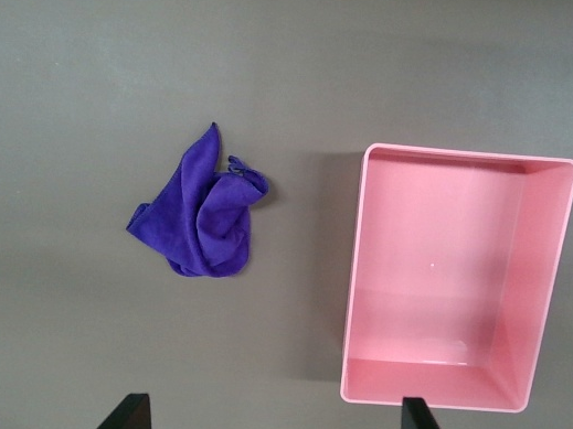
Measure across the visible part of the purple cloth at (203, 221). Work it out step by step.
Physical size ≈ 16.8 cm
Edges: (169, 262), (249, 169)
Size in the image = sqrt((249 - 169)^2 + (262 - 169)^2) = 123 px
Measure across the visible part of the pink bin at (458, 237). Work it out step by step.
Physical size ≈ 25.0 cm
Edges: (352, 270), (551, 289)
Size in the image = sqrt((551 - 352)^2 + (289 - 270)^2) = 200 px
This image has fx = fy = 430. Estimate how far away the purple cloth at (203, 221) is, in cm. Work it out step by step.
Depth = focal length * physical size / size in the image = 430 * 16.8 / 123 = 58.7 cm
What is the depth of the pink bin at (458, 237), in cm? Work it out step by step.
Depth = focal length * physical size / size in the image = 430 * 25.0 / 200 = 53.8 cm
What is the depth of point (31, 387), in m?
0.66
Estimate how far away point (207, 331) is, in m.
0.63
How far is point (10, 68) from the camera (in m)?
0.55
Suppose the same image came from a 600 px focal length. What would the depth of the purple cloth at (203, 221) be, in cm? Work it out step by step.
Depth = focal length * physical size / size in the image = 600 * 16.8 / 123 = 82.0 cm
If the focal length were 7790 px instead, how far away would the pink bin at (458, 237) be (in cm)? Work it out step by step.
Depth = focal length * physical size / size in the image = 7790 * 25.0 / 200 = 973.8 cm
